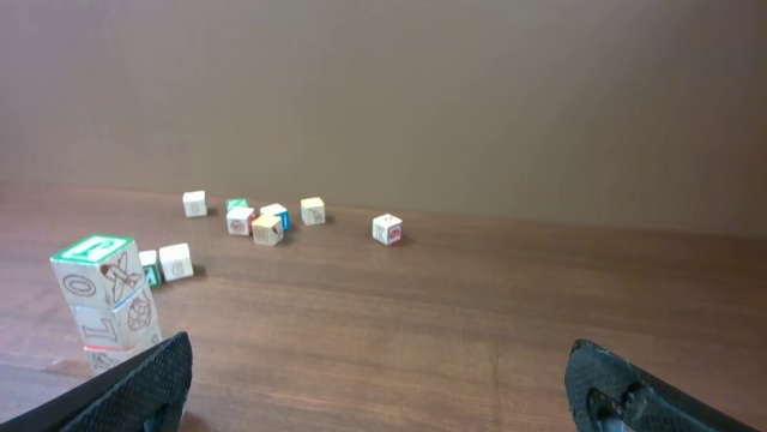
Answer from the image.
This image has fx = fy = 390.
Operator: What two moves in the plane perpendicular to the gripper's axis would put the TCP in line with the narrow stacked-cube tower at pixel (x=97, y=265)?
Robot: Aligning the claw with the narrow stacked-cube tower at pixel (x=97, y=265) in the tool frame takes 15.2 cm to the left and 4.0 cm down.
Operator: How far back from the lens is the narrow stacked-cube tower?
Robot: Along the camera's viewing axis, the narrow stacked-cube tower is 20.7 cm out.
